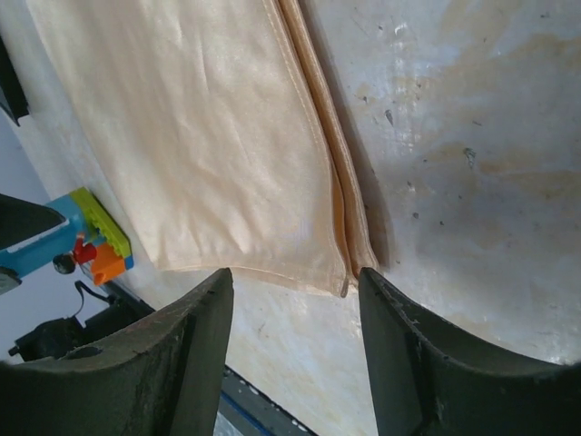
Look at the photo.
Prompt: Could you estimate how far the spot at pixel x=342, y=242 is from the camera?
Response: Around 16.8 cm.

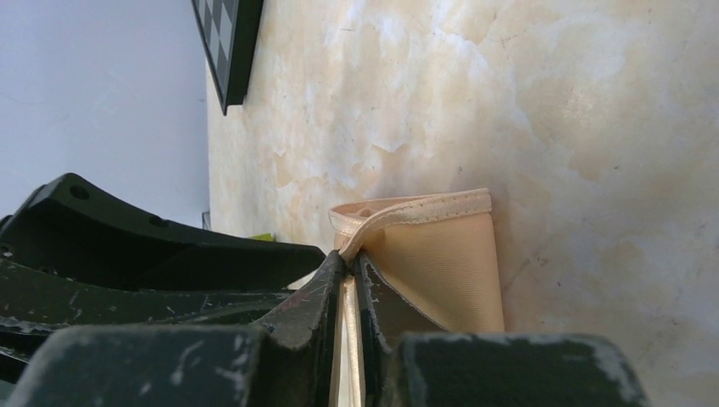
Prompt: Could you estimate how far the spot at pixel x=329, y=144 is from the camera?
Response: Around 22.0 cm.

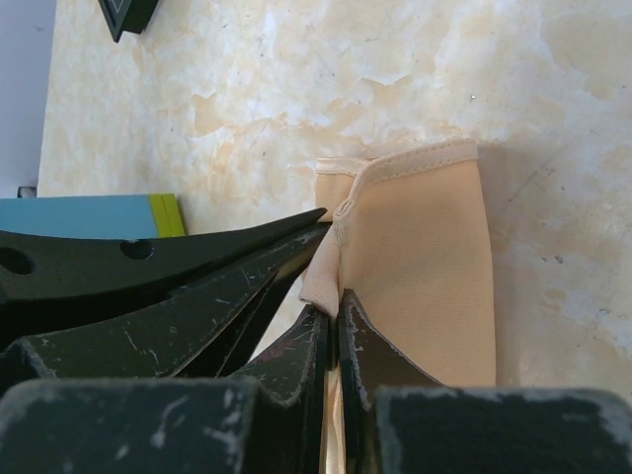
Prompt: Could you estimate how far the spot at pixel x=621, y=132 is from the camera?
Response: Around 13.1 cm.

